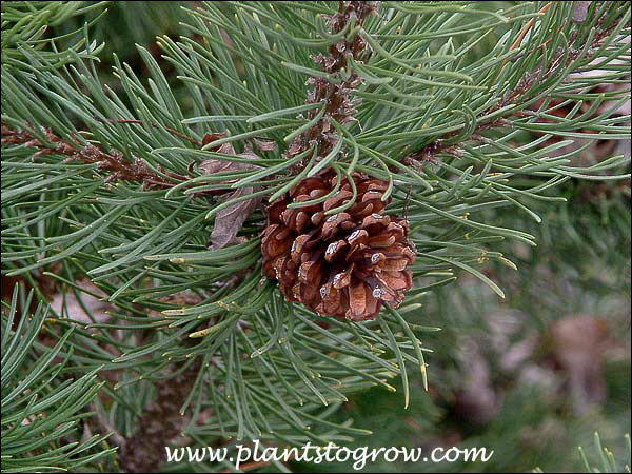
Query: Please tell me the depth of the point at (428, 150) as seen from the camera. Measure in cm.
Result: 34.3 cm
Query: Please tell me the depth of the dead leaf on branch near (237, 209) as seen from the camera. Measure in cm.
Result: 34.5 cm
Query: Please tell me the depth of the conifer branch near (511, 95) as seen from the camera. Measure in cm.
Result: 34.0 cm
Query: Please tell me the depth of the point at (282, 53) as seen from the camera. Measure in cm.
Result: 34.3 cm
